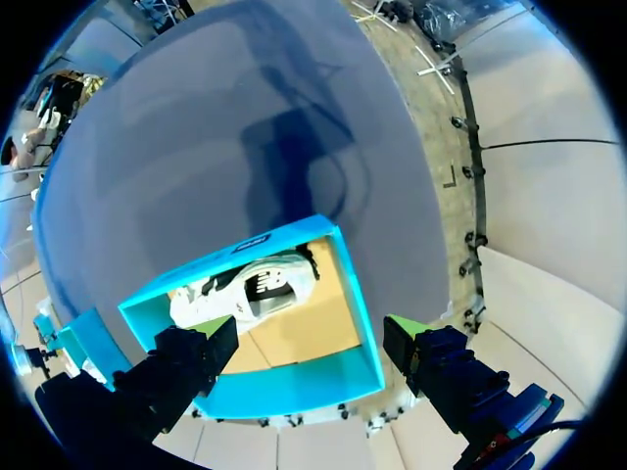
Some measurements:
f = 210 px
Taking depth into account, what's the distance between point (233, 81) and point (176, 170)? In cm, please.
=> 20 cm
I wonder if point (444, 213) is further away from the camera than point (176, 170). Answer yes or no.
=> Yes
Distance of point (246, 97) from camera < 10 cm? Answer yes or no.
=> No
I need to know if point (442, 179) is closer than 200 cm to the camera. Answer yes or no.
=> Yes
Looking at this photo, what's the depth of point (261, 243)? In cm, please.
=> 25 cm
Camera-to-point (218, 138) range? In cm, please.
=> 31 cm
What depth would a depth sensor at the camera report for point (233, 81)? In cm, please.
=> 29 cm
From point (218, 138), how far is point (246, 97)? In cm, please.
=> 9 cm
